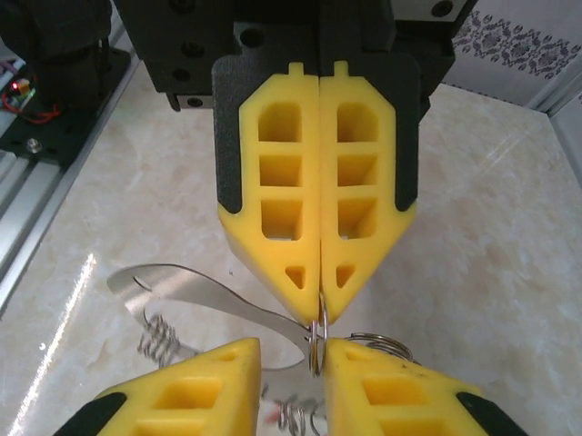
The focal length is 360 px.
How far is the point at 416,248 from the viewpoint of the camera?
1.402 feet

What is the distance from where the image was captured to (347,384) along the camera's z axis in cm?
6.7

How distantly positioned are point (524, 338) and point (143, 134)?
49.4cm

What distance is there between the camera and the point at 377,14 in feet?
0.292

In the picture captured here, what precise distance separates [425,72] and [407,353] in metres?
0.298

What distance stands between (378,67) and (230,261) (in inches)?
11.60

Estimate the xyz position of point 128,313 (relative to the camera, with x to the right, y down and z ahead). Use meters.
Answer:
(-0.142, 0.081, 0.311)

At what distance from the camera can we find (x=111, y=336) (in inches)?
11.74

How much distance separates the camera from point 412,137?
0.089m

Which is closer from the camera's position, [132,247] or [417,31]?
[417,31]

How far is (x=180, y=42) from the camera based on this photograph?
0.329 feet

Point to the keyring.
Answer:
(316, 346)

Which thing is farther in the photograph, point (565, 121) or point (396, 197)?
point (565, 121)

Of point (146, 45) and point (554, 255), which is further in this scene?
point (554, 255)

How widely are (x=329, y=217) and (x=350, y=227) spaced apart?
16 mm

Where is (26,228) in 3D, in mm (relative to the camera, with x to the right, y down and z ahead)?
(-246, 6, 329)

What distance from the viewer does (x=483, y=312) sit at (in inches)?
15.85

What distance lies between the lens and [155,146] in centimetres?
41.2
